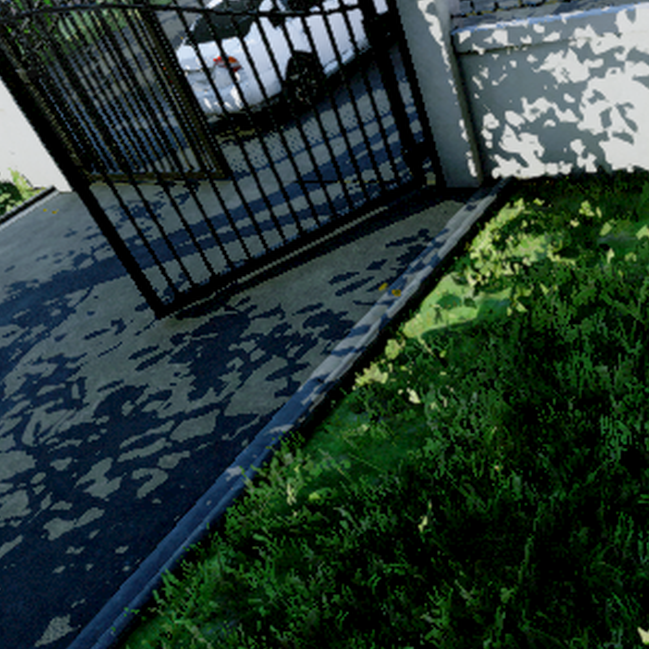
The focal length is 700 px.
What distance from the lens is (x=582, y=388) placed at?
12.2ft

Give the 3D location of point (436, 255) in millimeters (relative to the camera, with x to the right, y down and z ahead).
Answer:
(904, -523, 5479)

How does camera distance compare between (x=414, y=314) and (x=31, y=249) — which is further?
(x=31, y=249)

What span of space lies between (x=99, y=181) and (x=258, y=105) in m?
2.46

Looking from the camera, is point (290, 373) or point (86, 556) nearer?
point (86, 556)

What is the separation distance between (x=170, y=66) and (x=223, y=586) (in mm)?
5915

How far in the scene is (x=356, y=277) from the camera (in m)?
5.74

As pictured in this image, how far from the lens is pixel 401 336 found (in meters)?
4.82

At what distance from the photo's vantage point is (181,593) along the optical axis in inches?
145

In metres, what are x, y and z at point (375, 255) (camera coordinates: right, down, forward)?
(0.46, -0.55, 5.92)

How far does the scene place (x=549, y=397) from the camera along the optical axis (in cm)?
373

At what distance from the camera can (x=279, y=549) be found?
354 cm

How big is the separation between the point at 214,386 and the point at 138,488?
940 mm

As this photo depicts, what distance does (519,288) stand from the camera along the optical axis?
4688 millimetres

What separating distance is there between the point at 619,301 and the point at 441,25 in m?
2.71

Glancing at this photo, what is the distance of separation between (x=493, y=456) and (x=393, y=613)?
1.03 m

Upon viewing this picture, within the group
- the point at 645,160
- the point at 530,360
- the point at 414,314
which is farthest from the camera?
the point at 645,160

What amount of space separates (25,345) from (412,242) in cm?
360

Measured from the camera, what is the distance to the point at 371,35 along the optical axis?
19.2 feet

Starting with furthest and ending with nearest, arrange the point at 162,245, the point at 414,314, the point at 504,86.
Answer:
the point at 162,245
the point at 504,86
the point at 414,314

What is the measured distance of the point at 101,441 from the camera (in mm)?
5105

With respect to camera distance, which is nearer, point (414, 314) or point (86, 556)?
point (86, 556)

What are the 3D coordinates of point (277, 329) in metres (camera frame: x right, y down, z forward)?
(-0.32, 0.06, 5.49)
